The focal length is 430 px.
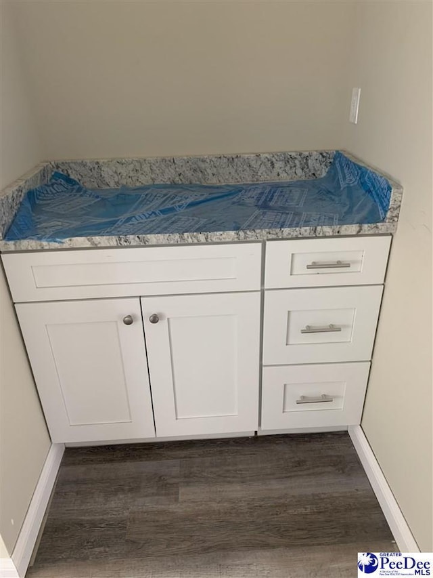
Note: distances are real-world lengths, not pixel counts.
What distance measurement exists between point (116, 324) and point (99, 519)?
0.65m

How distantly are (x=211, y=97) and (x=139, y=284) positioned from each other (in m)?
0.83

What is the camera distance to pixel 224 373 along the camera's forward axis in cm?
152

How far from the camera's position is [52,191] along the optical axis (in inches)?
63.7

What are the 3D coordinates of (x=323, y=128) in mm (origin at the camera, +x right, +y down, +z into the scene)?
(437, -653, 1757)

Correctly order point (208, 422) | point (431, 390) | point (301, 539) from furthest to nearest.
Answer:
point (208, 422)
point (301, 539)
point (431, 390)

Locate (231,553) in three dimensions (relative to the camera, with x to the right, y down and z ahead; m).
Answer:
(0.04, 0.81, 1.32)

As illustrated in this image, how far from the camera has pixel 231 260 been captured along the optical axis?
134cm

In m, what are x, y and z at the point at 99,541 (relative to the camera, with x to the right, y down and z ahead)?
(-0.37, 0.80, 1.36)

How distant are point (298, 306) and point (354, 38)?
1.02 meters

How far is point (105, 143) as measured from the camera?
1.73 m

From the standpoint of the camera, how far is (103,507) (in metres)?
1.47

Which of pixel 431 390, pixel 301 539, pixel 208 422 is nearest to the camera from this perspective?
pixel 431 390

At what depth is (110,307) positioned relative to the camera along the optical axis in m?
1.38

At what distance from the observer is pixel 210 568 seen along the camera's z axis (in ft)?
4.22

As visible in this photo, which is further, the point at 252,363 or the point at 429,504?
the point at 252,363

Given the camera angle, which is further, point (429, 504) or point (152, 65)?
point (152, 65)

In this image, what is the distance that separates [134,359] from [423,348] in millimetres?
895

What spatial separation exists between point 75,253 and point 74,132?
67 centimetres

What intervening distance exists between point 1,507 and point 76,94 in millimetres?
1417

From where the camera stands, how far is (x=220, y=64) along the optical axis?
1.64 m

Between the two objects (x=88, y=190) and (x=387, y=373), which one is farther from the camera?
(x=88, y=190)

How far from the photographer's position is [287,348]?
1.48 meters
